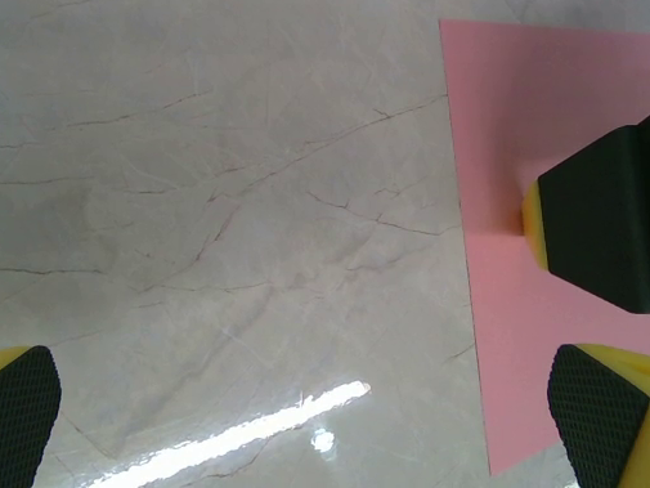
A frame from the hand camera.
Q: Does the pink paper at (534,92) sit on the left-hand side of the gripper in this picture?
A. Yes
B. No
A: B
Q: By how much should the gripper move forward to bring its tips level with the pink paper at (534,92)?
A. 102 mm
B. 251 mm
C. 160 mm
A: C
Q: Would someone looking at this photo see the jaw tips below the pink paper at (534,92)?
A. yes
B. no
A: A
